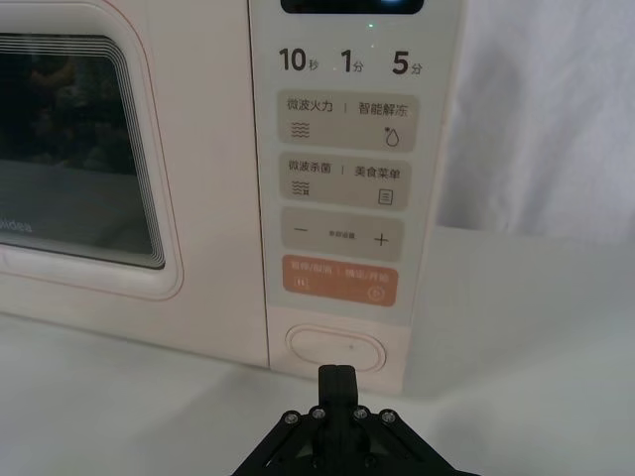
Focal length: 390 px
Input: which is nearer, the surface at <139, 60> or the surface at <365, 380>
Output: The surface at <139, 60>.
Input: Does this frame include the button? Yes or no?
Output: Yes.
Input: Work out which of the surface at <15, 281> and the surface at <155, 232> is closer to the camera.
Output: The surface at <155, 232>.
